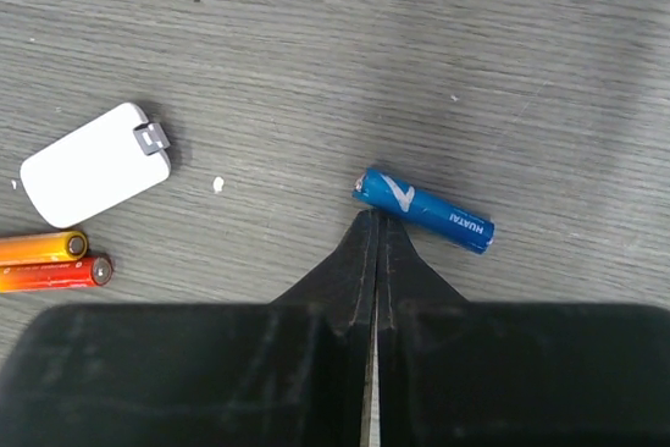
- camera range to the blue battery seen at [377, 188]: 6 inches.
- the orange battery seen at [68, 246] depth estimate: 6 inches.
